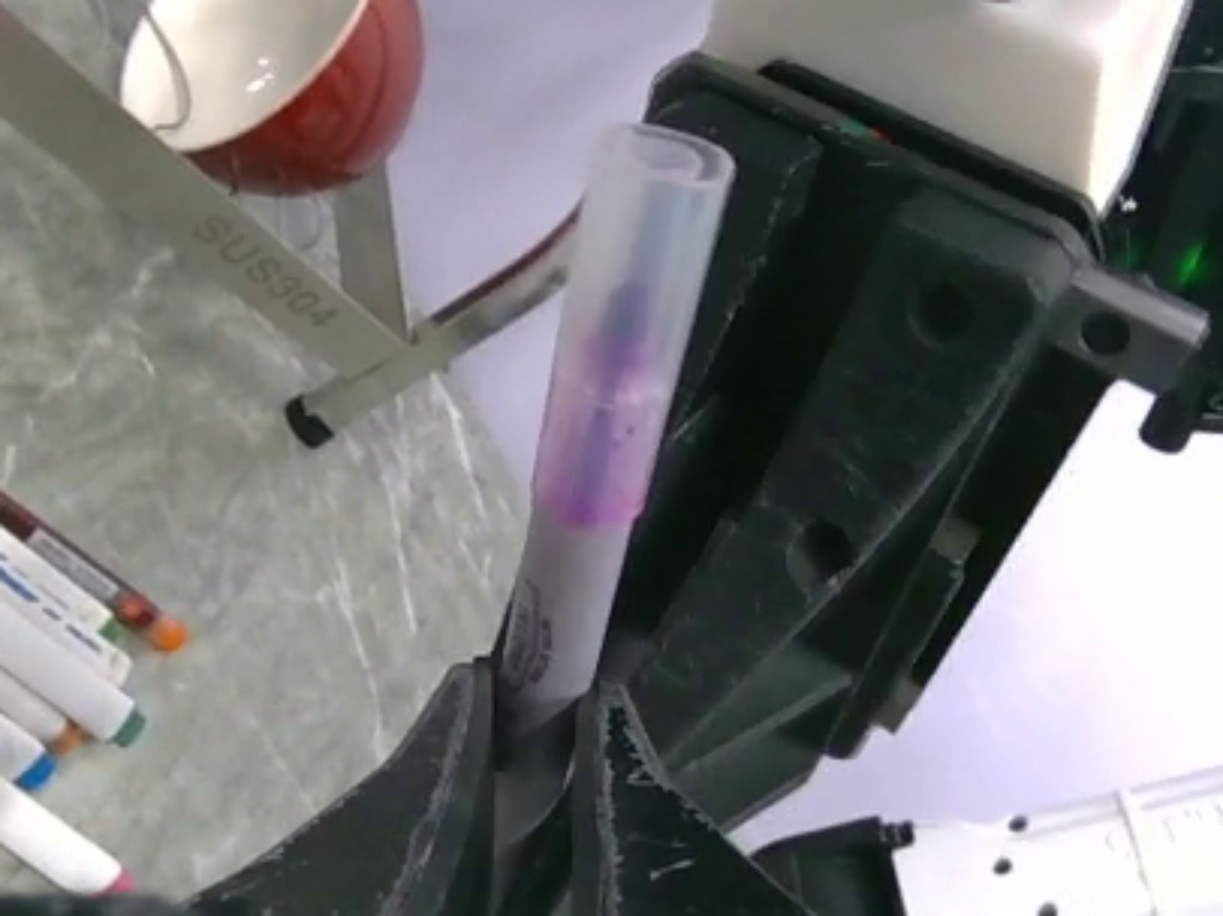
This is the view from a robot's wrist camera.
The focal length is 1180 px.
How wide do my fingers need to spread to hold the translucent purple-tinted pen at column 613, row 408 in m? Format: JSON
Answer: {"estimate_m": 0.012}
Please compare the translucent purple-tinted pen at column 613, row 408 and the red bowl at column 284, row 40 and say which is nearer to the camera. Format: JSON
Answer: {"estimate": "translucent purple-tinted pen"}
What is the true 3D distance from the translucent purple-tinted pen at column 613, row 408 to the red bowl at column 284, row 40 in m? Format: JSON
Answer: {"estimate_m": 0.394}
